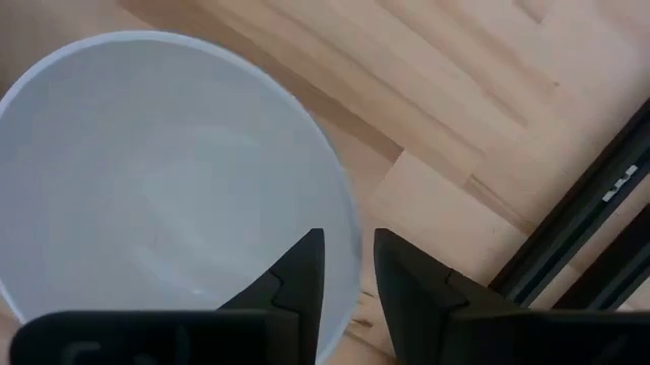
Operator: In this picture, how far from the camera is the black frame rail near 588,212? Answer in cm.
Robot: 22.8 centimetres
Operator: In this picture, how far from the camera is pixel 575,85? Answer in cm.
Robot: 22.8 centimetres
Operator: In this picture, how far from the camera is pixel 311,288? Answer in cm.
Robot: 6.9 centimetres
